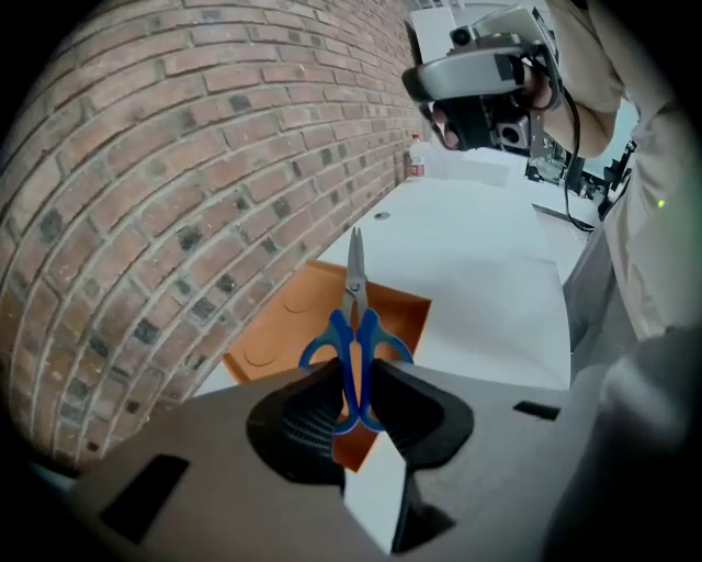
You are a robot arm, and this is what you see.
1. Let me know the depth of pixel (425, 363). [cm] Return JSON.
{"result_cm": 23.0}
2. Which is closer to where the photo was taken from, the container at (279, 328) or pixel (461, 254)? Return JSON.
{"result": "container at (279, 328)"}
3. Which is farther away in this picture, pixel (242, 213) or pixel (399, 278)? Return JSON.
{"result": "pixel (399, 278)"}
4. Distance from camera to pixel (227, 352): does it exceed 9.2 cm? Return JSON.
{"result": true}
